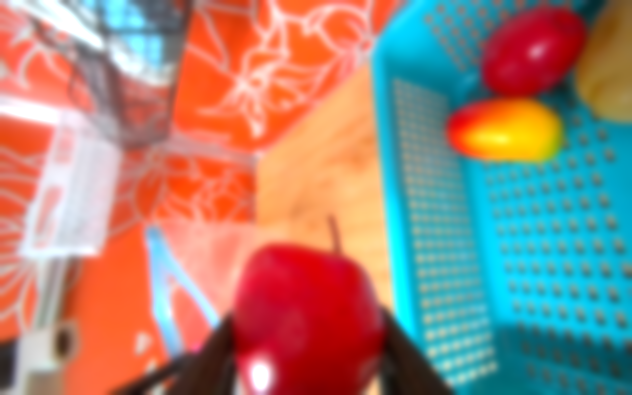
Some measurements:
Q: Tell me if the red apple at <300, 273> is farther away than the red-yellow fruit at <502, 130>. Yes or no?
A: no
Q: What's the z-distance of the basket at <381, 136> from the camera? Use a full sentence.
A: The basket at <381, 136> is at a depth of 20.9 cm.
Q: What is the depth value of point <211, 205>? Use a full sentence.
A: By my estimate, point <211, 205> is 68.8 cm from the camera.
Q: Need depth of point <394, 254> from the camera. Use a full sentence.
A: From where the picture was taken, point <394, 254> is about 18.3 cm away.
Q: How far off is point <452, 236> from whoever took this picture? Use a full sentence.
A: The distance from the camera to point <452, 236> is 20.5 cm.
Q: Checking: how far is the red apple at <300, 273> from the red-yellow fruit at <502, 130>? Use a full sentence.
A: A straight line from the red apple at <300, 273> to the red-yellow fruit at <502, 130> would be 21.0 cm long.
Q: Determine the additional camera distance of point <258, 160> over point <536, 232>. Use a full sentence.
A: Relative to point <536, 232>, point <258, 160> is further back by 60.0 cm.
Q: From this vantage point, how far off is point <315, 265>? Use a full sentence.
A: The z-distance from the camera to point <315, 265> is 7.4 cm.
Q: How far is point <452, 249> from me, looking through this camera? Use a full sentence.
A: The camera is separated from point <452, 249> by 20.2 cm.
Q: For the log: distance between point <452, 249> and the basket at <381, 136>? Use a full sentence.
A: A string stretched from point <452, 249> to the basket at <381, 136> would measure 11.6 cm.
